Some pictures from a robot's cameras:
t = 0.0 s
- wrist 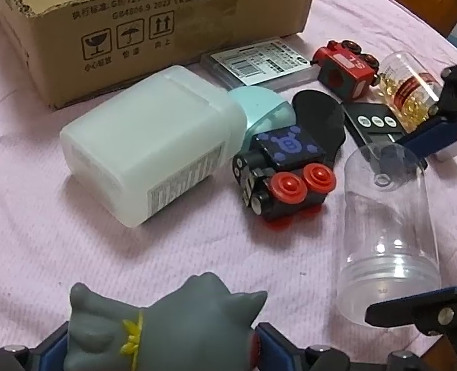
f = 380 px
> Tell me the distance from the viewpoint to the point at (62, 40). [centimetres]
20.0 cm
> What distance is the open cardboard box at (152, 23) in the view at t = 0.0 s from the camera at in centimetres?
23.6 cm
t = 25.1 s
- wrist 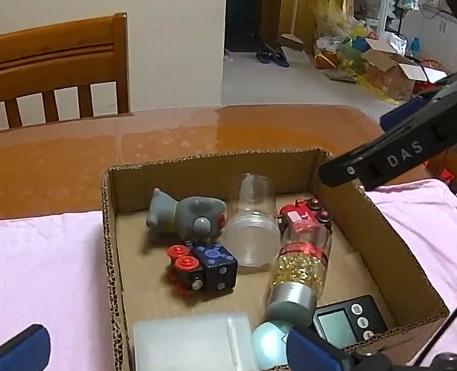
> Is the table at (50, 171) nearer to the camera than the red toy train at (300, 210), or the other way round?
the red toy train
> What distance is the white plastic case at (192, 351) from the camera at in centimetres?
23.2 cm
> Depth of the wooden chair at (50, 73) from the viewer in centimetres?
73.5 cm
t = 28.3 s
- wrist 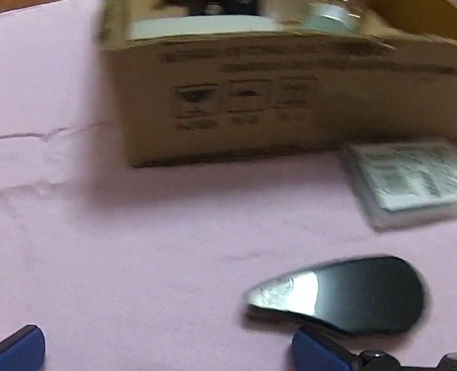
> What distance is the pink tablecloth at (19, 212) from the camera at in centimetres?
17.8 cm
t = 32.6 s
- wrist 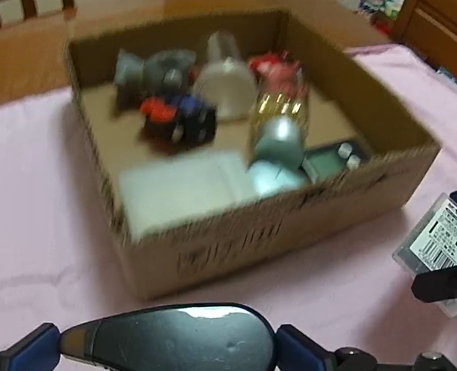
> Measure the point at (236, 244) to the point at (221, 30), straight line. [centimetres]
26.4 cm
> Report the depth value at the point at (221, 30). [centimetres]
39.4 cm
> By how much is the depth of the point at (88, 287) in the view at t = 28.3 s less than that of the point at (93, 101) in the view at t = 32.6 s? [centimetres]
19.4 cm
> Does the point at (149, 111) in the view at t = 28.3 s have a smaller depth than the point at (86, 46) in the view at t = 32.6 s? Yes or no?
yes
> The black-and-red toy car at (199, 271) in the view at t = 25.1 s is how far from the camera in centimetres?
30.3 cm
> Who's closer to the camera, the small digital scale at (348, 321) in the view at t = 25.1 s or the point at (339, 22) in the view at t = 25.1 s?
the small digital scale at (348, 321) in the view at t = 25.1 s
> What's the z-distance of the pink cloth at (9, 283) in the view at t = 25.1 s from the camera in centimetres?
31.7 cm
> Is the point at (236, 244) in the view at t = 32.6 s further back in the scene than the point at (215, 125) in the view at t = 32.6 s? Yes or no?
no
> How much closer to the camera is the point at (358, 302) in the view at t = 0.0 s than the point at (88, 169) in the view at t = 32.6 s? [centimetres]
14.1 cm
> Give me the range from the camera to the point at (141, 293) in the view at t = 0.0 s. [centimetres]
17.0 cm
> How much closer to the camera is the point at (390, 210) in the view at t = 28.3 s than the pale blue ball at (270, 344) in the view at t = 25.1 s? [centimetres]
7.9 cm
